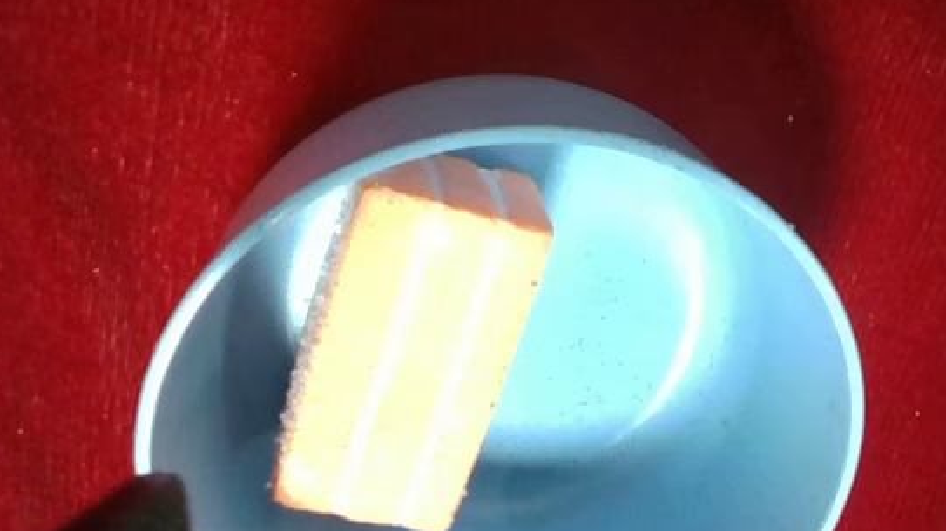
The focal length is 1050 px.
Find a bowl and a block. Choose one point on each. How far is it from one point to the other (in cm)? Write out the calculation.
Bowl: pixel (807, 375), depth ≈ 18.6 cm
Block: pixel (415, 347), depth ≈ 18.2 cm
Offset in the image plane ≈ 6.9 cm
Depth offset = 18.6 − 18.2 = 0.4 cm
Total distance = √(offset in the image plane² + depth offset²) = √(6.9² + 0.4²) = 6.9 cm
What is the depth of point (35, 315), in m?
0.203
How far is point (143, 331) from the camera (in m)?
0.209
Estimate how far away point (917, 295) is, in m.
0.236
